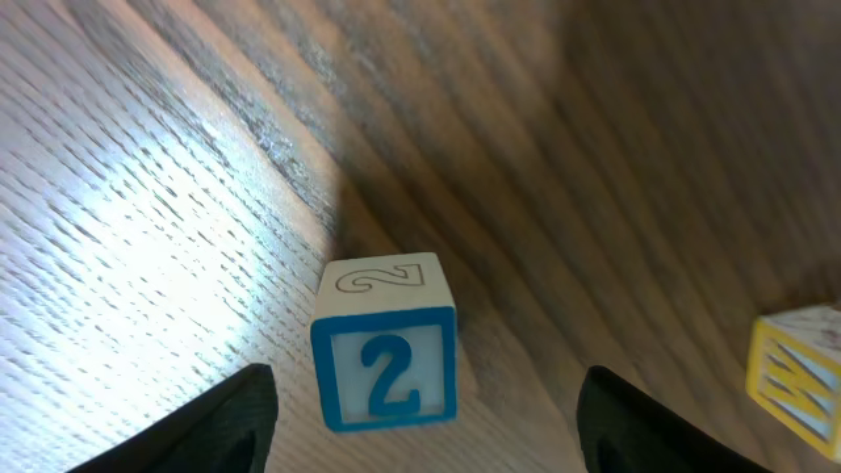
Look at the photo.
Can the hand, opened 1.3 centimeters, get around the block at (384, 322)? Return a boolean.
False
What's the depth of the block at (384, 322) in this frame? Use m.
0.086
